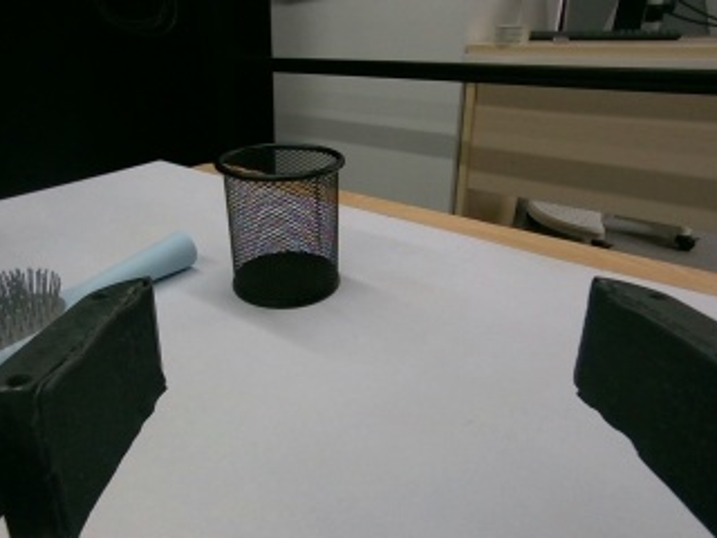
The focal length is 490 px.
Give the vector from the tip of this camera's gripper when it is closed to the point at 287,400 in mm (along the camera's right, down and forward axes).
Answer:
(-38, 63, 145)

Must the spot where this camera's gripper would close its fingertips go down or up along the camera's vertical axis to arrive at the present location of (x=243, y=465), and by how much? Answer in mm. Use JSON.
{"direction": "down", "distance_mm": 83}

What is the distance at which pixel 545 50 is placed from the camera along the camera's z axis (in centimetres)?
124.3

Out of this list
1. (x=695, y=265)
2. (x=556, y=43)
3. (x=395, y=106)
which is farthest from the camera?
(x=695, y=265)

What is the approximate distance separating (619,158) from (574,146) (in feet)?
0.368

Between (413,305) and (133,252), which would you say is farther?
(133,252)

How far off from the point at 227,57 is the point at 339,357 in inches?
55.86

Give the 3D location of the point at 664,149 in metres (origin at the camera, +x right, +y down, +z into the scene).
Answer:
(0.742, -0.292, 1.234)

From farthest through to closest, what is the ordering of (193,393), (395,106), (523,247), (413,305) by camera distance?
(395,106)
(523,247)
(413,305)
(193,393)

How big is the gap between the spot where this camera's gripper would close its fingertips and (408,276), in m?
0.280

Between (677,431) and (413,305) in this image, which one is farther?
(413,305)

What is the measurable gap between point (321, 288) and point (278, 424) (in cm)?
12.6

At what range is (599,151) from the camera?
1319 mm

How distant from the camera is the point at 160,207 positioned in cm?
53.2

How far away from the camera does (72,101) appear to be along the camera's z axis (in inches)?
50.58

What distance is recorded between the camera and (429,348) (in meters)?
0.302

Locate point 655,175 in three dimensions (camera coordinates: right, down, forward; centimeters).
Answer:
(74.1, -23.3, 126.9)

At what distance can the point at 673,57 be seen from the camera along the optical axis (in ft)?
3.684

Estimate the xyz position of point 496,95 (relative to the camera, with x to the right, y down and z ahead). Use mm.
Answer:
(389, -493, 1409)

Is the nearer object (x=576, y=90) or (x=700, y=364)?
(x=700, y=364)

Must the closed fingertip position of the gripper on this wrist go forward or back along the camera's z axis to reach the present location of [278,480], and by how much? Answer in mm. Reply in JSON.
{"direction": "forward", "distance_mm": 98}

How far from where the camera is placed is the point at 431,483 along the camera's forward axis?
0.698 feet

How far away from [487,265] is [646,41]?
1314 millimetres

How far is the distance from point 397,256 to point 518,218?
1798 mm

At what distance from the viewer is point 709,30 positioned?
154.7cm

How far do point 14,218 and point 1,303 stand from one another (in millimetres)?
273

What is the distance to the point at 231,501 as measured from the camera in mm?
201
